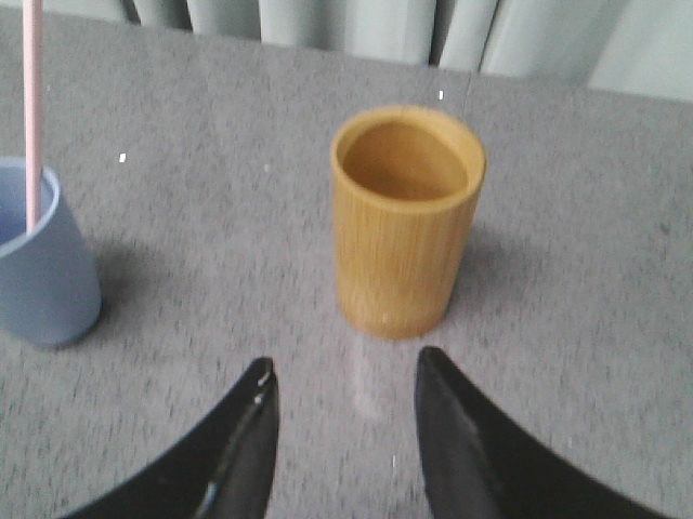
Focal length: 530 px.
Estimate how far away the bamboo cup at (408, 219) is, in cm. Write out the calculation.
Real size: about 14.0 cm
Opposite edges: (408, 106), (408, 336)
Apparent size = 336 - 106 = 230 px
Depth = focal length * real size / apparent size = 530 * 14.0 / 230 = 32.3 cm
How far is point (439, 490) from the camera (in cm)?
9.6
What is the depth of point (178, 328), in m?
0.35
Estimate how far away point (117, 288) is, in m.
0.36
